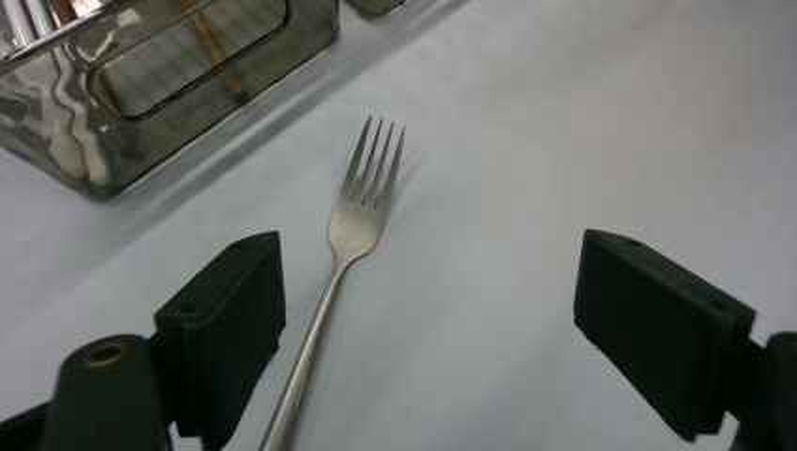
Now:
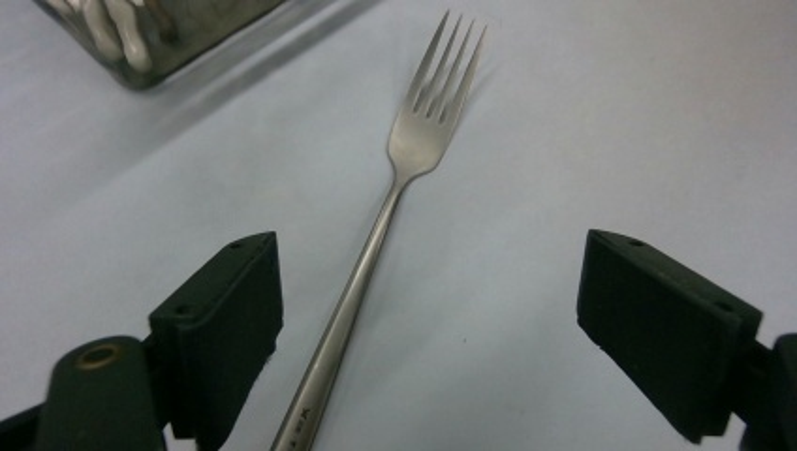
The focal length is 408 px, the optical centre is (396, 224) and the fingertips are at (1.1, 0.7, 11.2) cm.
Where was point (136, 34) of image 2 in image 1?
[97, 155]
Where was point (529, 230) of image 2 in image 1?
[461, 300]
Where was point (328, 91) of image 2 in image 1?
[272, 187]
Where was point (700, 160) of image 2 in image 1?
[613, 222]
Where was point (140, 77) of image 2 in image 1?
[101, 190]
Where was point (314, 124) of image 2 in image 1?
[261, 219]
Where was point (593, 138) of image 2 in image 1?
[514, 210]
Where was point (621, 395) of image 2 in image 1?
out of view
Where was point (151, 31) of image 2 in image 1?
[112, 150]
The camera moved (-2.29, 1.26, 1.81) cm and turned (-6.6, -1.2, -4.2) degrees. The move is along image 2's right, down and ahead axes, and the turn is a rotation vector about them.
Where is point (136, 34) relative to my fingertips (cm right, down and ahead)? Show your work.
Match in image 1: (97, 155)
Lens distortion: small
Without the rotation = (97, 155) rotated by (6.6, 1.2, 4.2) degrees = (109, 85)
Shift in y = 85 - 34 = 51 px
Pixels from centre = 85 - 224 = -139 px
Depth = (focal length * move down - pixels from centre * move ahead) / shift = (408 * 1.26 - (-139) * 1.81) / 51 = (514.08 - (-251.59)) / 51 = 765.67 / 51 = 15.0 cm
Right of the camera: about -9.7 cm
Down from the camera: about -7.1 cm
From the fingertips = (right, down, depth) - fingertips = (-9.7, -7.1, 15.0) - (1.1, 0.7, 11.2) = (-10.8, -7.8, 3.8) cm
Would closing now pinch that exact spot? no
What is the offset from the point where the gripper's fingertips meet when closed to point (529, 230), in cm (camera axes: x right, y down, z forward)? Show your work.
Match in image 1: (461, 300)
Lens distortion: small
Without the rotation = (461, 300) rotated by (6.6, 1.2, 4.2) degrees = (465, 257)
Shift in x = 465 - 529 = -64 px
Pixels from centre = 465 - 396 = 69 px
Depth = (focal length * move right - pixels from centre * move ahead) / shift = (408 * (-2.29) - 69 * 1.81) / (-64) = (-934.32 - 124.89) / (-64) = -1059.21 / (-64) = 16.6 cm
Right of the camera = (x - centre x) * depth / focal length = (529 - 396) * 16.6 / 408 = 5.4 cm
Down from the camera = (y - centre y) * depth / focal length = (230 - 224) * 16.6 / 408 = 0.2 cm
From the fingertips = (right, down, depth) - fingertips = (5.4, 0.2, 16.6) - (1.1, 0.7, 11.2) = (4.3, -0.5, 5.4) cm
Would closing now pinch that exact spot? no
